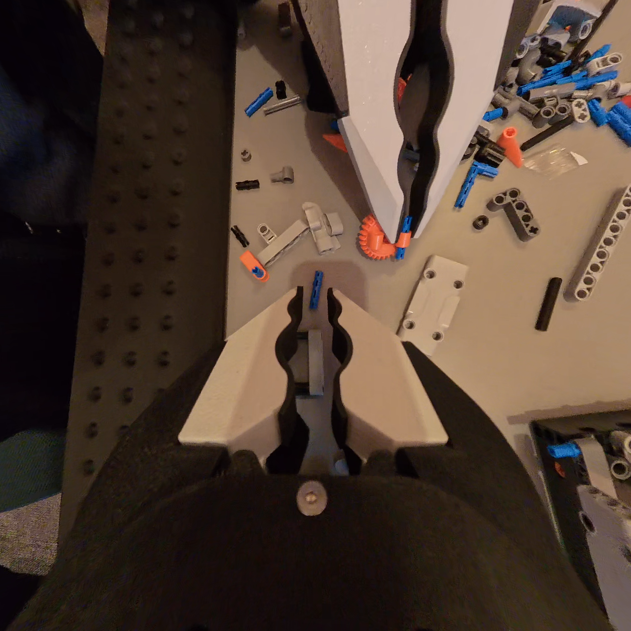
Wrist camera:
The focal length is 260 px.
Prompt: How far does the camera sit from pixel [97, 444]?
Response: Roughly 15.8 centimetres.

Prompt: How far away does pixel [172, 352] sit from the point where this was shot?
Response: I'd say 15.9 centimetres.

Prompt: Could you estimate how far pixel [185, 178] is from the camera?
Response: Roughly 17.2 centimetres.

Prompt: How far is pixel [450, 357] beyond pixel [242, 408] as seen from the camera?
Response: I'd say 8.5 centimetres.

